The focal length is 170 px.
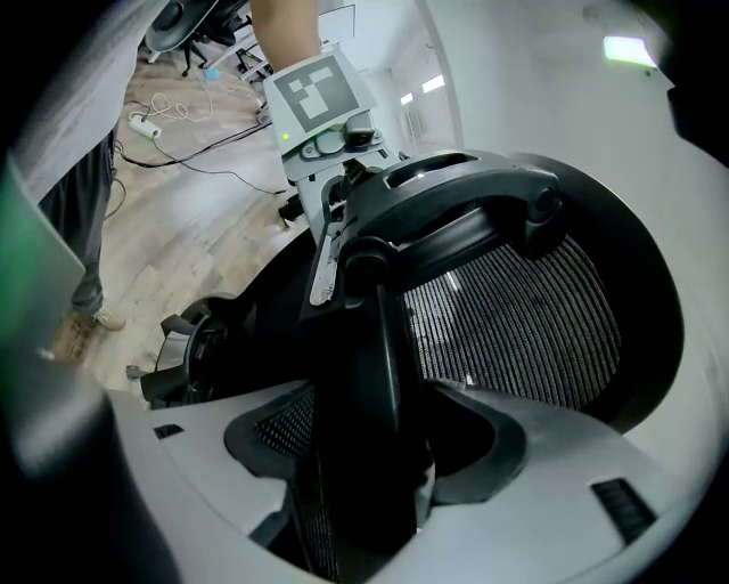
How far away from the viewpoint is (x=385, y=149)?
154 mm

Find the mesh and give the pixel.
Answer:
(513, 321)

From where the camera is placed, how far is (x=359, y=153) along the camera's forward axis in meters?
0.15

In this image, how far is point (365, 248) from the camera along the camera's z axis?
3.61 inches
